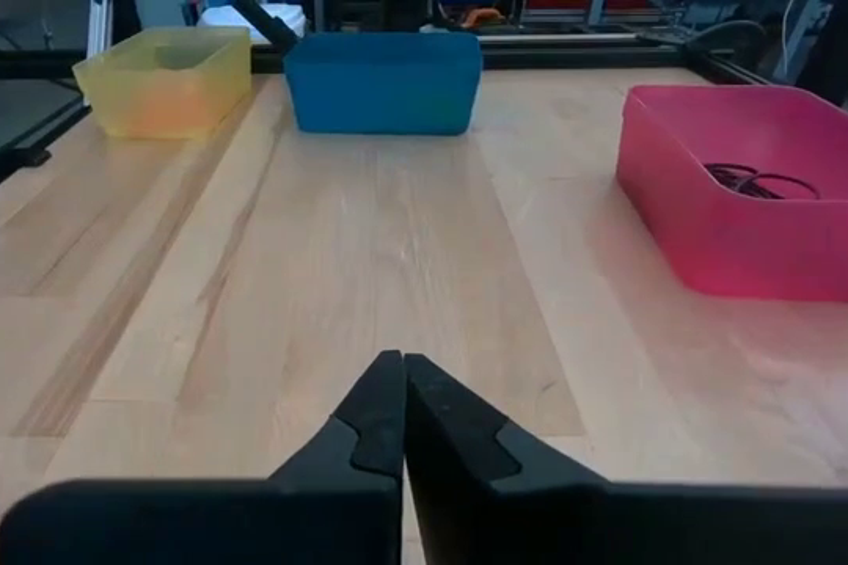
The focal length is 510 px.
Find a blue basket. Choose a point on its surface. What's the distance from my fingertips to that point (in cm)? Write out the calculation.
Where the fingertips would meet: pixel (409, 372), depth ≈ 10.9 cm
Blue basket: pixel (379, 83), depth ≈ 46.3 cm
Ahead = object depth − fingertip depth = 46.3 − 10.9 = 35.4 cm
Right of the fingertips ≈ 0.7 cm
Down from the fingertips ≈ -20.3 cm
Straight-line distance = √(ahead² + right² + down²) = √(35.4² + 0.7² + (-20.3)²) = 40.8 cm
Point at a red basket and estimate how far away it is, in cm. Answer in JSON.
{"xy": [752, 248], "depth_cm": 27.1}
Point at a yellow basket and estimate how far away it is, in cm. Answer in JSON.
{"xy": [165, 83], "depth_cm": 46.5}
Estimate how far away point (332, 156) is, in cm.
45.9
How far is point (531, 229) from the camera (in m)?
0.355
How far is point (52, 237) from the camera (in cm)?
36.3
